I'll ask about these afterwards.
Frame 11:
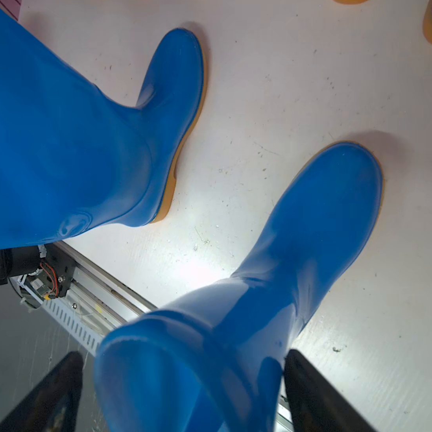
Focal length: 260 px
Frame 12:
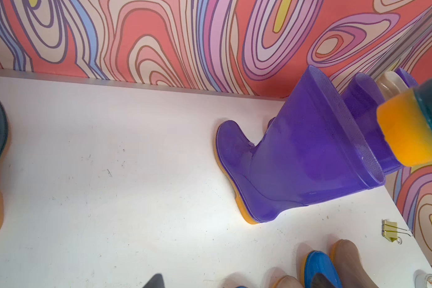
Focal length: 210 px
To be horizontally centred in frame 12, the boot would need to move left.
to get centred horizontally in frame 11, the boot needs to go right.
